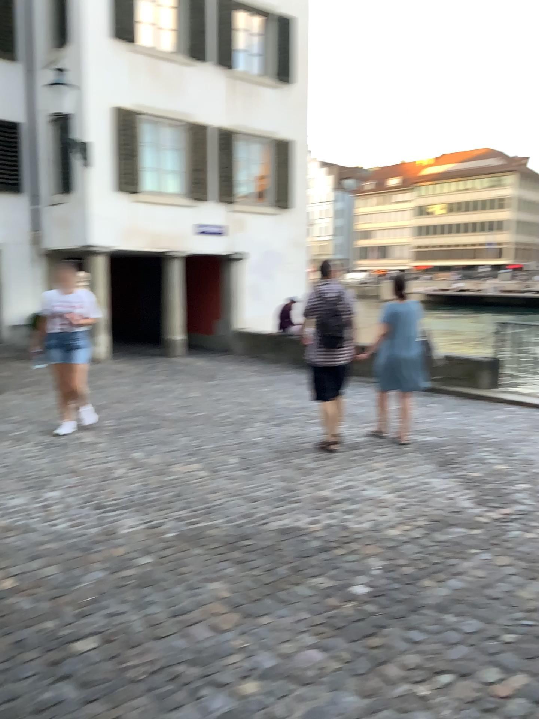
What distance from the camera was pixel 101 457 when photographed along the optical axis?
16.1ft

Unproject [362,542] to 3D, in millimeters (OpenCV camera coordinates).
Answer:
(534, 1084, 3410)

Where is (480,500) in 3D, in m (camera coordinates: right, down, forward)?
(1.47, 1.03, 4.16)

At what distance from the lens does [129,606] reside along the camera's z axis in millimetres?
2676

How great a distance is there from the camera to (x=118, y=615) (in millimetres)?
2609

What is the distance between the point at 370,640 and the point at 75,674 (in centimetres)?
115

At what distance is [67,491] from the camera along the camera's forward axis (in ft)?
13.5

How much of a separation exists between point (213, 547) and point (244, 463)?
5.39ft

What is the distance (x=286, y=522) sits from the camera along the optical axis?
3682 mm

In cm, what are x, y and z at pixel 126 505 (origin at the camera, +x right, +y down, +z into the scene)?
(-92, 100, 389)

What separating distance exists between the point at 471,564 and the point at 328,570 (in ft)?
2.53

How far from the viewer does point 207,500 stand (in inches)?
159

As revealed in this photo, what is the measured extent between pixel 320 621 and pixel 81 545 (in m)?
1.44

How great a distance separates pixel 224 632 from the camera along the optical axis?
98.0 inches

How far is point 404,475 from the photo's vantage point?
185 inches

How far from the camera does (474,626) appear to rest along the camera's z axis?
8.46 ft
